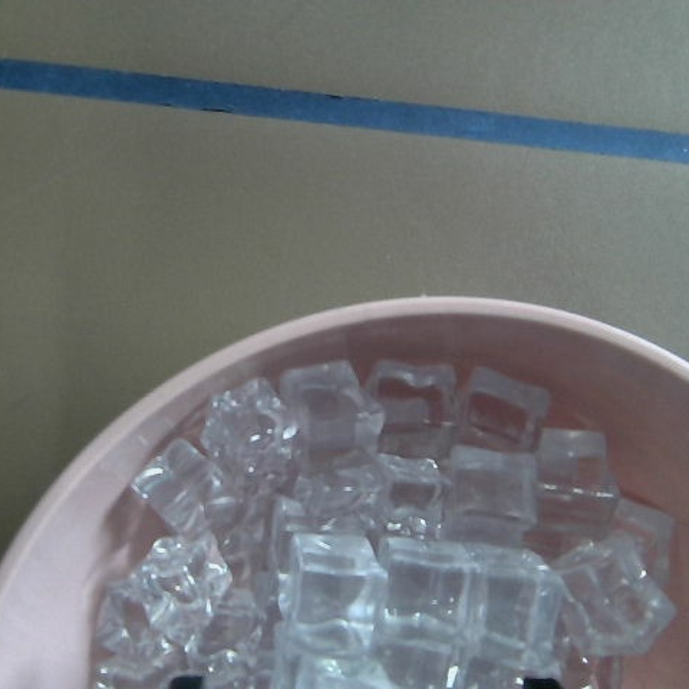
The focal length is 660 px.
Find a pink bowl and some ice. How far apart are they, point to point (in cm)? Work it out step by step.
Pink bowl: pixel (683, 438), depth: about 16.0 cm
Ice: pixel (501, 409), depth: about 18.8 cm
Difference across the image: about 3.6 cm
Depth difference = 18.8 - 16.0 = 2.8 cm
Distance = sqrt(difference across the image^2 + depth difference^2) = sqrt(3.6^2 + 2.8^2) = 4.6 cm
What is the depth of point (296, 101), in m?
0.227
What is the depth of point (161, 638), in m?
0.183
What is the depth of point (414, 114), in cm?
22.9
